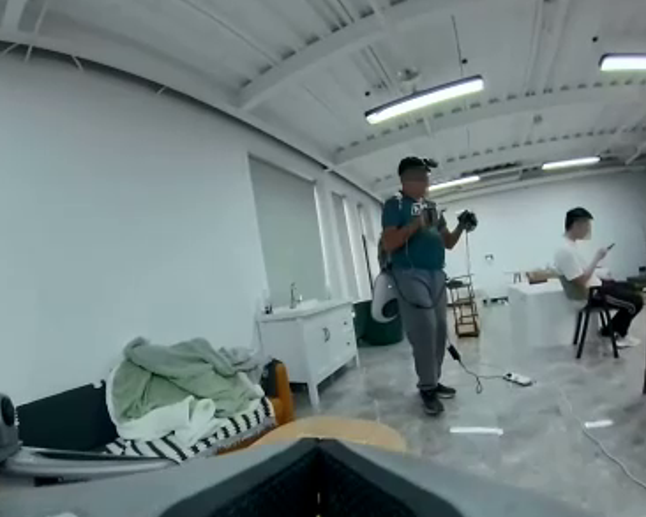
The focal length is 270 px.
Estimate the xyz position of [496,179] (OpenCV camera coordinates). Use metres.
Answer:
(3.105, -1.528, 4.369)

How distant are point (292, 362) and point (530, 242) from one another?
14.983 ft

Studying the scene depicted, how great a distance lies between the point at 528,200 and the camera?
13.395ft

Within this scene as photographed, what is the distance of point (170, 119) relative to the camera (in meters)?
1.851

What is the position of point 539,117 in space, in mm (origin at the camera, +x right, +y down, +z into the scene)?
(2910, -2054, 2973)

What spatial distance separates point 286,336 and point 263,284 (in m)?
0.565

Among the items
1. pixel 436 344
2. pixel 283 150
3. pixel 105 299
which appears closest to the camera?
pixel 105 299

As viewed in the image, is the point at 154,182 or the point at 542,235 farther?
the point at 542,235

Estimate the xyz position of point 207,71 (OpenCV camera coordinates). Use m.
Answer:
(-0.925, -1.571, 1.944)

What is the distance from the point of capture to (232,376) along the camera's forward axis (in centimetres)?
138.9

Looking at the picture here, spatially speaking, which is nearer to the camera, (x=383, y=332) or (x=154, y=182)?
(x=154, y=182)

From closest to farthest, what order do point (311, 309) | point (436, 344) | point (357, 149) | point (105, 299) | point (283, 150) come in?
point (105, 299), point (436, 344), point (311, 309), point (283, 150), point (357, 149)

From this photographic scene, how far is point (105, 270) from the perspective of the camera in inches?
49.59

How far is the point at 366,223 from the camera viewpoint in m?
5.090

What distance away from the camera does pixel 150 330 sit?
1.401 metres

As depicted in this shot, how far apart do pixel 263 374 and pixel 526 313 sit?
2.532 meters

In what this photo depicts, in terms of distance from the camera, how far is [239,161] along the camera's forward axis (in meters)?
2.433

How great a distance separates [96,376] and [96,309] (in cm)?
36.0

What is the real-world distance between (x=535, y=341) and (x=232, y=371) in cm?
273.4

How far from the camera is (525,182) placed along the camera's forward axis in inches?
161.99

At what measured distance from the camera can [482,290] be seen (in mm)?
4523

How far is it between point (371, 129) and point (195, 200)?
8.092 feet

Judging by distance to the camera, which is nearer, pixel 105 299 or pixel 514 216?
pixel 105 299
